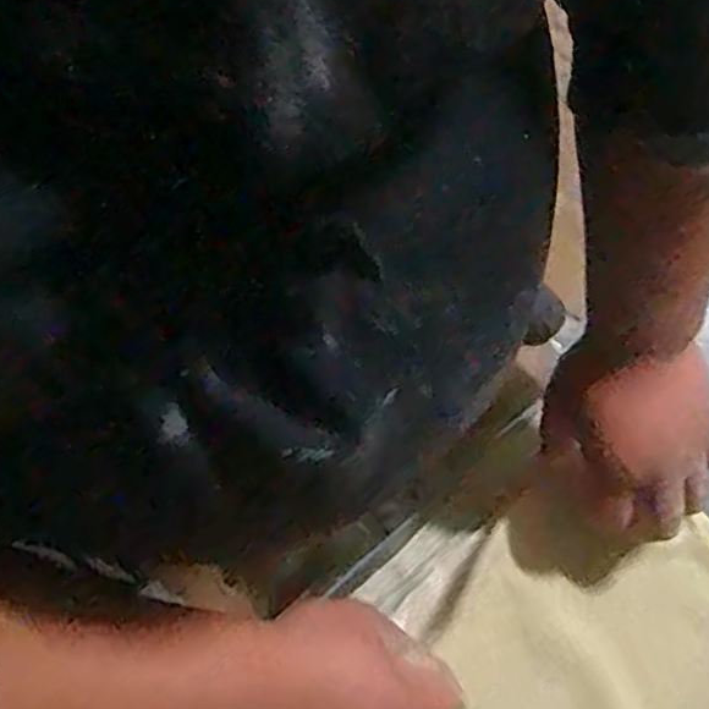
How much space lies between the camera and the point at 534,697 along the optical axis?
539mm

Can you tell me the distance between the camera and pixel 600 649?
1.781 ft

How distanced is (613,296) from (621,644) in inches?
9.68

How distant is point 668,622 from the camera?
0.541 m

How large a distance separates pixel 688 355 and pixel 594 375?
0.179ft

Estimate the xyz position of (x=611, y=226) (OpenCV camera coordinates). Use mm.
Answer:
(134, -66, 409)

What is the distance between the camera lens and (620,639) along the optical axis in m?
0.543

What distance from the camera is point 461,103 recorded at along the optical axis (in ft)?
1.277

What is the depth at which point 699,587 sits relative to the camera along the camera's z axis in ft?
1.761

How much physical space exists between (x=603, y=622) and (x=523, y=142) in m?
0.329

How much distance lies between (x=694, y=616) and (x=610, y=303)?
0.236 metres

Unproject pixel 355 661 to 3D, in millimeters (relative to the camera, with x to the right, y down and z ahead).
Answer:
(3, 158, 457)

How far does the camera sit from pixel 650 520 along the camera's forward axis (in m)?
0.485

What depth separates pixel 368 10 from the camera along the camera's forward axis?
38.6 centimetres

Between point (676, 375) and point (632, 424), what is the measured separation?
0.037 meters

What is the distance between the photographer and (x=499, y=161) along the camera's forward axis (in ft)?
1.285

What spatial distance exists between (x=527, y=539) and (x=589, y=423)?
0.308 feet

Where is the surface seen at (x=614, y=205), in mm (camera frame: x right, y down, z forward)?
(133, -76, 400)
